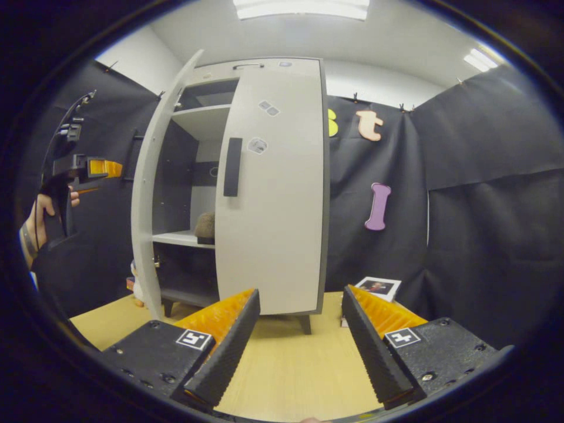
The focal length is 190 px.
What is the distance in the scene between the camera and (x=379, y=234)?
0.962m

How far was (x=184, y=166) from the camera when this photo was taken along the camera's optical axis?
646 millimetres

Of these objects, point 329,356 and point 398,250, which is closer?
point 329,356

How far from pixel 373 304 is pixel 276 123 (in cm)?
46.6

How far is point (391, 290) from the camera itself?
1.843ft

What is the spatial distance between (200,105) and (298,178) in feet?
2.007

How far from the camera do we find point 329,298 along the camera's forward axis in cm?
75.8

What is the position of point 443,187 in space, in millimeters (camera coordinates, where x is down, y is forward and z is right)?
(-169, 763, 914)

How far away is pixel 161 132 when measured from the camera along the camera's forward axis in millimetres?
441

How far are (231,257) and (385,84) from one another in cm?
177.6

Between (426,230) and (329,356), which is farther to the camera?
(426,230)

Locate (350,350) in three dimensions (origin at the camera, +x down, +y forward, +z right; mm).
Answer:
(450, 365, 184)

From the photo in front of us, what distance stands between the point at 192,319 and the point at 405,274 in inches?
48.64

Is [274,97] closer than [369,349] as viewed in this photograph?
No

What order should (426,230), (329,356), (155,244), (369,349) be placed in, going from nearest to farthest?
(369,349) < (329,356) < (155,244) < (426,230)

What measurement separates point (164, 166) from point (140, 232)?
0.259 metres

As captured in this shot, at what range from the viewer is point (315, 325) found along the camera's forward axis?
20.57 inches

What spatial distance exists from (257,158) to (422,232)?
1.079 metres

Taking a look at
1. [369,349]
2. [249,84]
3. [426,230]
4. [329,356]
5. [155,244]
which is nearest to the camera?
[369,349]

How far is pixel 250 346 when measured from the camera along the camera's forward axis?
0.397 m

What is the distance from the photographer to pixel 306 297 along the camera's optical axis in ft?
1.453

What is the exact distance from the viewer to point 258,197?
419 millimetres

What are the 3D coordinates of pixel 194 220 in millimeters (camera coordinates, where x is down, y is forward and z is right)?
(39, 736, -371)
